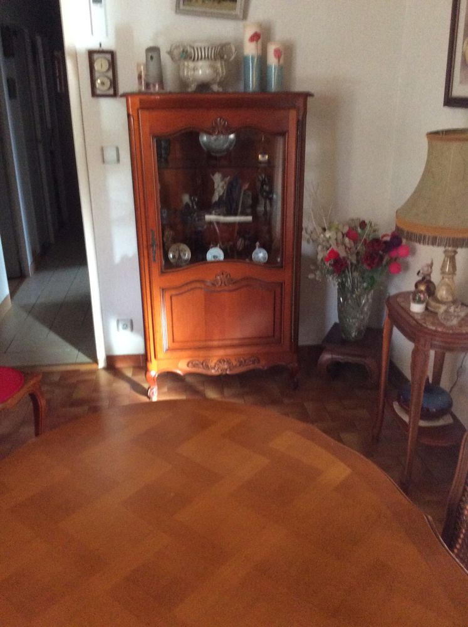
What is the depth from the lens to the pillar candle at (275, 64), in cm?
265.5
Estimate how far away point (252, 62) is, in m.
2.618
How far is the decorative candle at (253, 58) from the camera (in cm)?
265.9
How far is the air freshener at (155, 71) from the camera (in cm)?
259.0
